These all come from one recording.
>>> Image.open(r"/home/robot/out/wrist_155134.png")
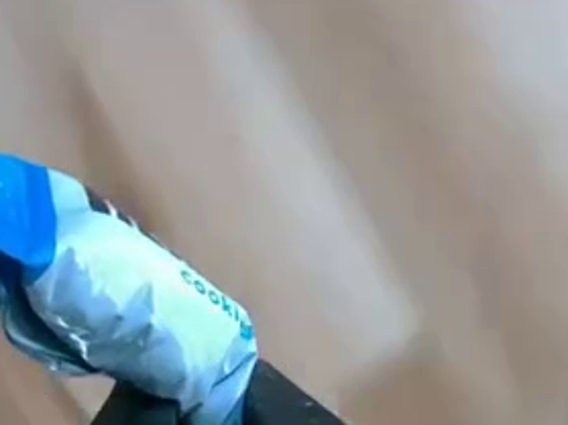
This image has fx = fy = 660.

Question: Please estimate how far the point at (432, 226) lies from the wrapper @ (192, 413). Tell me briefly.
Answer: Straight line: 4.8in.

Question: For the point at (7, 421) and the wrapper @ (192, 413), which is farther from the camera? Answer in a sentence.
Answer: That would be the point at (7, 421).

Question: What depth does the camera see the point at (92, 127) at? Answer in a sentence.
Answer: The depth is 6.6in.

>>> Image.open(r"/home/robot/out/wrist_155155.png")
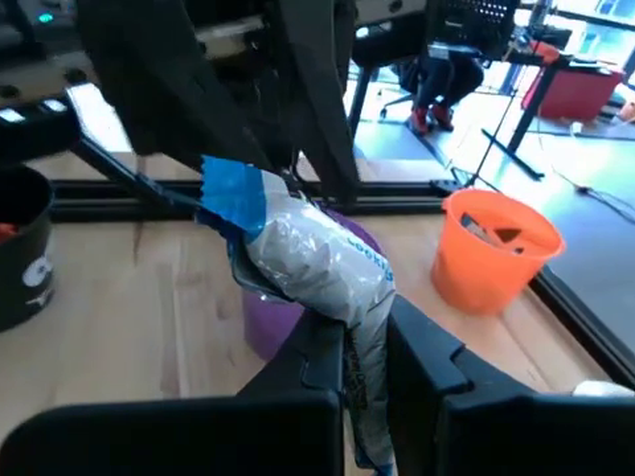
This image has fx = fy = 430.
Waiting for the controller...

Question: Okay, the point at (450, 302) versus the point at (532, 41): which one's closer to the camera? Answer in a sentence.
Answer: It's the point at (450, 302).

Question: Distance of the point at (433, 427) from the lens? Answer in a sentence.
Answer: Its depth is about 2.4in.

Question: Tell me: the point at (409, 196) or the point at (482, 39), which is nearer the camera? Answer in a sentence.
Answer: The closer one is the point at (409, 196).

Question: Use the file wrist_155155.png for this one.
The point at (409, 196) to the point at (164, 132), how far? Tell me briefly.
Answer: Around 25.4in.

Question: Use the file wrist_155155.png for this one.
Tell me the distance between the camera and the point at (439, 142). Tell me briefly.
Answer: Roughly 129.2in from the viewpoint.

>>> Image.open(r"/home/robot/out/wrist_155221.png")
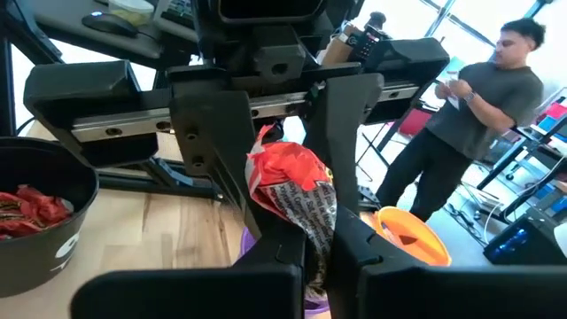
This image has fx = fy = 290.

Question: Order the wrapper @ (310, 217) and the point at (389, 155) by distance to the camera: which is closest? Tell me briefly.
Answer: the wrapper @ (310, 217)

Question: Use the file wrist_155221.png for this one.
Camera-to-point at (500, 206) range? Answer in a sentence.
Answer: It's about 133.7in away.

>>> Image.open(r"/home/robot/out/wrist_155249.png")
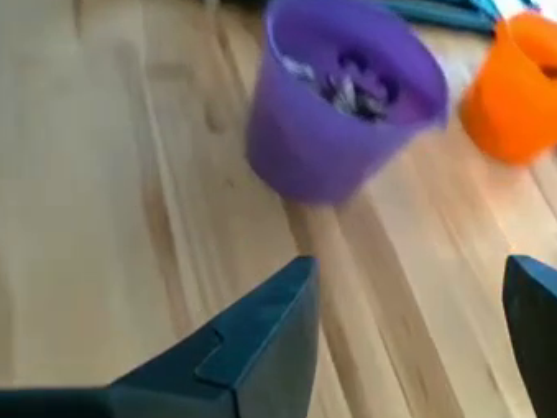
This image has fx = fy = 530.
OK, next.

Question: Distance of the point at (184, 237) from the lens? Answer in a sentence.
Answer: I'd estimate 15.3in.

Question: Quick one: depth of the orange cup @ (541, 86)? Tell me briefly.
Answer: Depth: 18.8in.

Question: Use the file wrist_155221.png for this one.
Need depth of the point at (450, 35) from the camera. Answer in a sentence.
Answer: I'd estimate 154.0in.

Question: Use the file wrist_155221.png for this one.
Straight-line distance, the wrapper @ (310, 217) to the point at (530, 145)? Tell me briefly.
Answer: approx 163.2in

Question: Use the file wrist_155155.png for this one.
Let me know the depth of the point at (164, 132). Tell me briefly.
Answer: 5.8in or so.

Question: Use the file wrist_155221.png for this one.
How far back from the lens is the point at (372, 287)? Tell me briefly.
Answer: About 2.1in.

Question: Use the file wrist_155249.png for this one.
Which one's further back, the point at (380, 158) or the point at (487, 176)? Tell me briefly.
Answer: The point at (487, 176), by depth.

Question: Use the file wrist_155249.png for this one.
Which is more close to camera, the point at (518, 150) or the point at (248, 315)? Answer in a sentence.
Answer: That would be the point at (248, 315).

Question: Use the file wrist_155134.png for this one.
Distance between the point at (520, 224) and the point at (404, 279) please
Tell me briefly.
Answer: About 1.4in apart.

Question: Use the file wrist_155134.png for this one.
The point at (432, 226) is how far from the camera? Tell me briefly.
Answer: 7.6in or so.

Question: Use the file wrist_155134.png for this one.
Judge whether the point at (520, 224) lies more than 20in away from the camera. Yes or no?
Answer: no

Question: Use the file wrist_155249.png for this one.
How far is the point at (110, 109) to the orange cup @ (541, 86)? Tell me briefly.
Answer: approx 15.1in

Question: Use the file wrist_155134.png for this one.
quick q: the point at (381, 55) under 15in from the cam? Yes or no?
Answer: yes

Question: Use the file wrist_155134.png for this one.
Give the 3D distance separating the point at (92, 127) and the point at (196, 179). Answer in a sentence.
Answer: They're about 1.2in apart.

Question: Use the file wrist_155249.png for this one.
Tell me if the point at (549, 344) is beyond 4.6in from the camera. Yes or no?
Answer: no

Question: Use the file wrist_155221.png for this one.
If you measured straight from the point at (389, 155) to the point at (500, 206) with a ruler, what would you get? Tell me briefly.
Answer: ~55.3in

